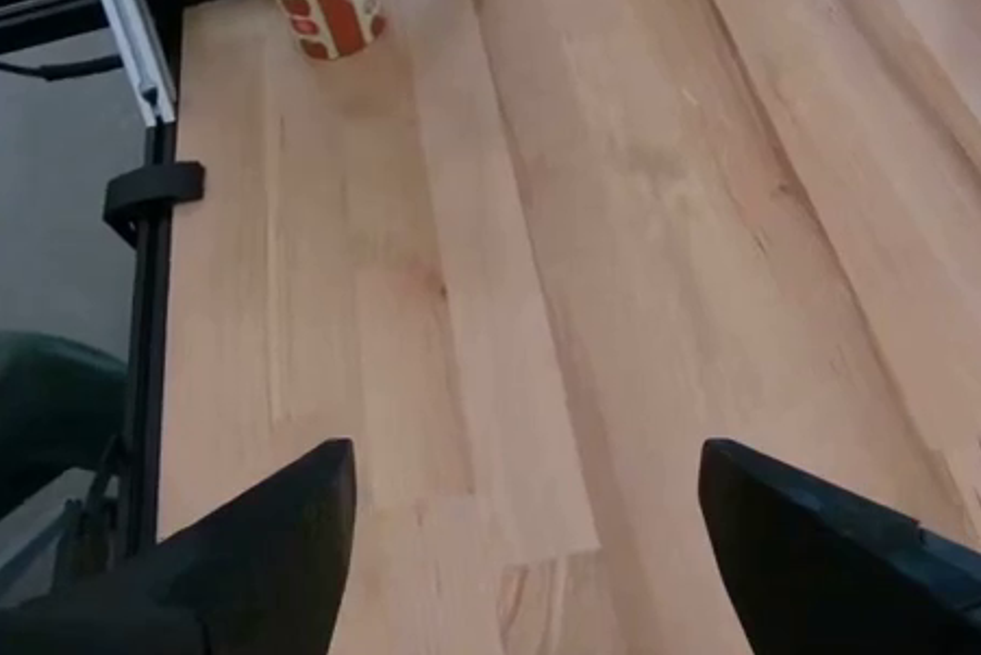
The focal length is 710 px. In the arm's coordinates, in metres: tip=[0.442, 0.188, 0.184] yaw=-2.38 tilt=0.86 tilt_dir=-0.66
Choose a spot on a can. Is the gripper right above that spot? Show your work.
Can: pixel (309, 1)
Going straight down, the gripper lands at: (584, 617)
Gap right in the picture ≈ -0.134 m
Gap up in the picture ≈ 0.339 m
Picture right, in the arm's axes = (cos(yaw), sin(yaw)) = (cos(-2.38), sin(-2.38)) = (-0.724, -0.690)
Picture up, in the arm's axes = (-sin(yaw), cos(yaw)) = (0.690, -0.724)
Move = gap right × picture right + gap up × picture up = -0.134 × (-0.724, -0.690) + 0.339 × (0.690, -0.724) = (0.331, -0.153) m
New position = tip + move = (0.442, 0.188) + (0.331, -0.153) = (0.773, 0.035) m
Length of the move = √(0.331² + (-0.153)²) = 0.365 m
Lined up (within 0.02 m)? 0.365 ≥ 0.02, so no
